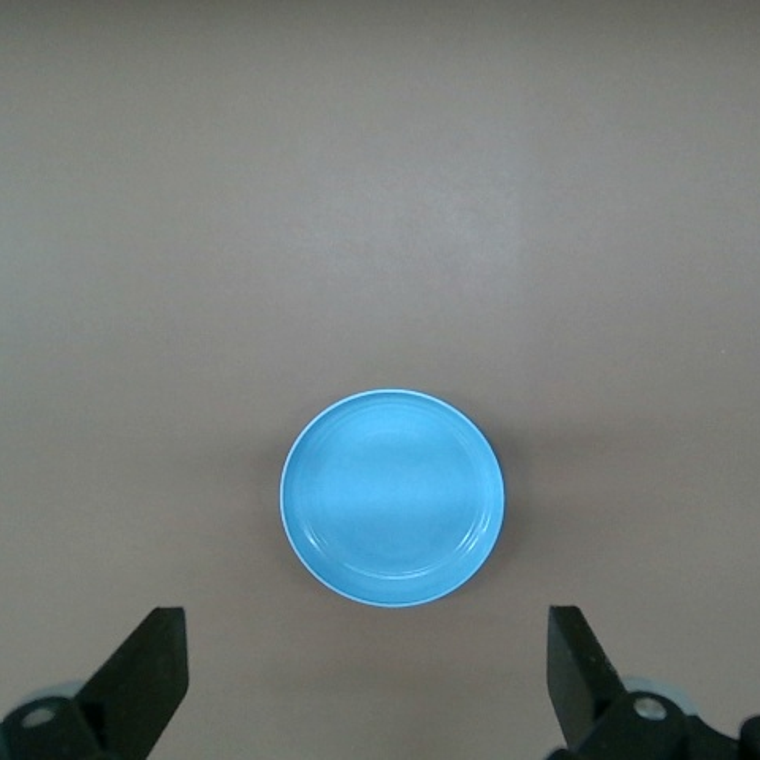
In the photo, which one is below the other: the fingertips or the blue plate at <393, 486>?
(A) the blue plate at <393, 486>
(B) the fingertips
(B)
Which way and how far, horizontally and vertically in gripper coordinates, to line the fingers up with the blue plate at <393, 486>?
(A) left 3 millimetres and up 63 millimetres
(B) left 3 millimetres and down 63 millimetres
(B)
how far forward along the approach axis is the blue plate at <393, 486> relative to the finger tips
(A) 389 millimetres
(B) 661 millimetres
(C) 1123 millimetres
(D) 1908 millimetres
(A)
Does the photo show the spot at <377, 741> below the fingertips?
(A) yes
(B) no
(A)
